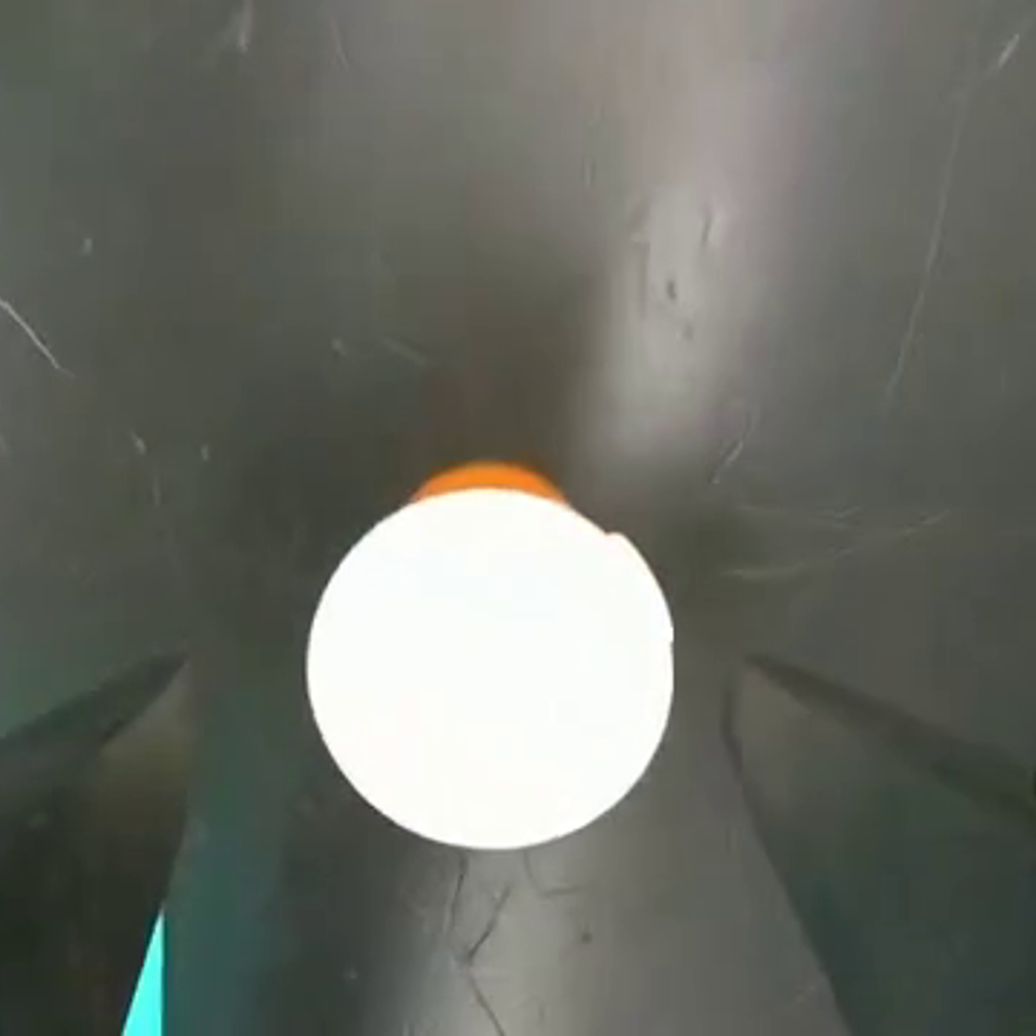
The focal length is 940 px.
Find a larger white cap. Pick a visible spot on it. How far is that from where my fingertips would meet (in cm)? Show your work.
Where the fingertips would meet: pixel (468, 689), depth ≈ 11.0 cm
Larger white cap: pixel (493, 660), depth ≈ 10.4 cm
Ahead = object depth - fingertip depth = 10.4 - 11.0 = -0.6 cm
Right of the fingertips ≈ 0.2 cm
Down from the fingertips ≈ -0.4 cm
Distance = √(ahead² + right² + down²) = √((-0.6)² + 0.2² + (-0.4)²) = 0.7 cm
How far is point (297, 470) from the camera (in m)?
0.170
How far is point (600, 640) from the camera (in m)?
0.103
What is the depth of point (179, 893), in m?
0.189
